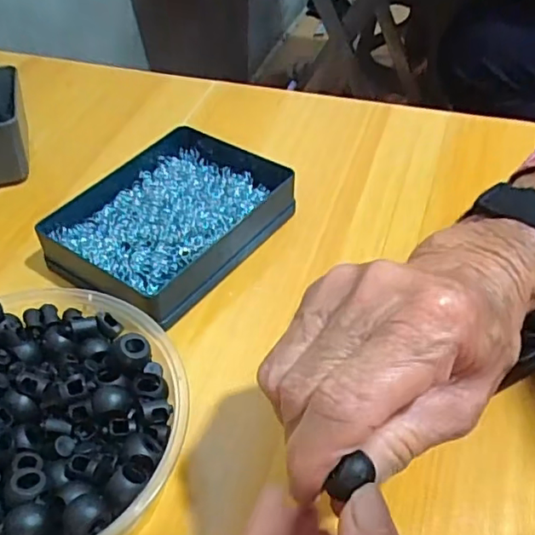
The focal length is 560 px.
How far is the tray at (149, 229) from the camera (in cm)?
38.0
